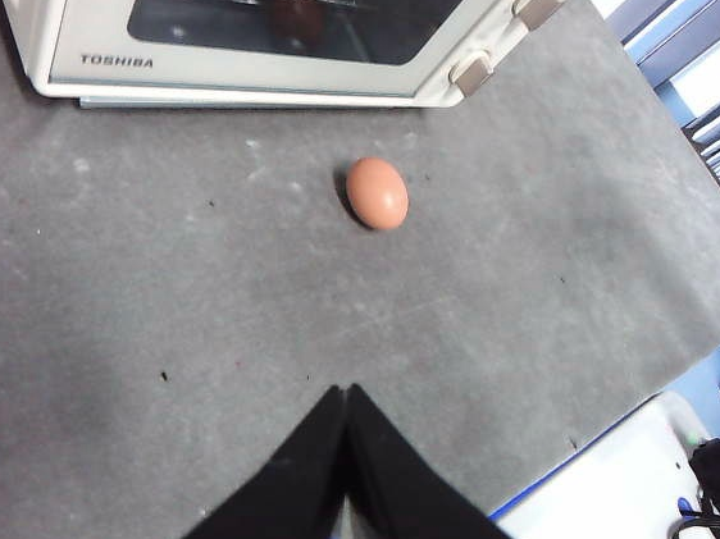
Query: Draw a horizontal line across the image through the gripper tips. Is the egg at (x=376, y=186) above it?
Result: yes
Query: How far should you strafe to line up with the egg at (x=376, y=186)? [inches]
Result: right 0.8 inches
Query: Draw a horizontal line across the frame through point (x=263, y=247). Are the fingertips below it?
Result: yes
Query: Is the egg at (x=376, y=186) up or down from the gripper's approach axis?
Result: down
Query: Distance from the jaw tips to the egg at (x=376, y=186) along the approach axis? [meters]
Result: 0.325 meters
